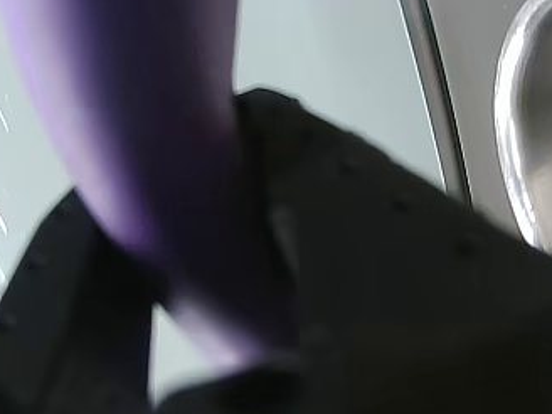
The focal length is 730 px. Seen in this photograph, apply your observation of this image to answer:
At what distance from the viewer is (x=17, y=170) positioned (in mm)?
508

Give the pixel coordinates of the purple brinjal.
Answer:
[125, 5]

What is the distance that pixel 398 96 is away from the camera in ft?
1.910

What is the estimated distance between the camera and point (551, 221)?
1.169 feet

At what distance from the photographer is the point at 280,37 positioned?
544 millimetres

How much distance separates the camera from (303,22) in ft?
1.779

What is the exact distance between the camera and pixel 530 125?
0.337 meters

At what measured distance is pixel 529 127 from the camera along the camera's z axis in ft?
1.106
